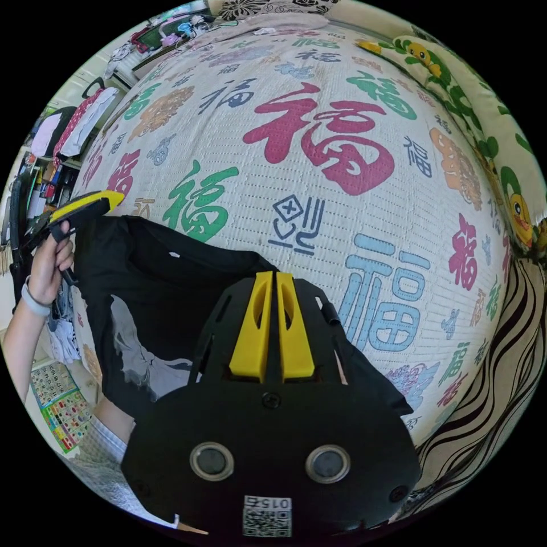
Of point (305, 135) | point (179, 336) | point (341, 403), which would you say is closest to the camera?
point (341, 403)

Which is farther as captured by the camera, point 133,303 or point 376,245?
point 133,303

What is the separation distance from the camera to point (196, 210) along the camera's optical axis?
6.46 inches

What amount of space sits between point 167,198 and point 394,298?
1.016ft

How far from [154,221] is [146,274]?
0.240ft

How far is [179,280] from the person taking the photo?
0.555 ft

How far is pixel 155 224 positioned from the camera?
16.3 cm

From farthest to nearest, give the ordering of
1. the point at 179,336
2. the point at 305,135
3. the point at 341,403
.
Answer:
the point at 179,336
the point at 305,135
the point at 341,403

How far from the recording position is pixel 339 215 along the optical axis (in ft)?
0.496

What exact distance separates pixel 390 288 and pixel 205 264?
0.207 m

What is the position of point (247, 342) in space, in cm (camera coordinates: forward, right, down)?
(7.0, -1.3, 3.0)

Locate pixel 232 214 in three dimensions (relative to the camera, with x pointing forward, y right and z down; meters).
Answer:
(0.161, -0.046, -0.068)

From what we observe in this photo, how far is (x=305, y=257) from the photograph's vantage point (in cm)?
15.8

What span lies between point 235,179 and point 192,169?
2.58 inches

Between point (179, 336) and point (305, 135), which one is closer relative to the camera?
point (305, 135)

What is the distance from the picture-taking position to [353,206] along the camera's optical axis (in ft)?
0.488

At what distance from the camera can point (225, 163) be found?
0.156 m

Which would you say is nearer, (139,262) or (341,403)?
(341,403)

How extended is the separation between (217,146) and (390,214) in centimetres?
22.6

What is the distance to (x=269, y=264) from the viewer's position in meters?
0.161

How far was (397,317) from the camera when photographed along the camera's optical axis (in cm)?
15.5

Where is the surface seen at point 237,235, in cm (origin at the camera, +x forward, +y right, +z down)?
(16.2, -3.9, -4.5)

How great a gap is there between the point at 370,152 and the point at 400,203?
7.2cm
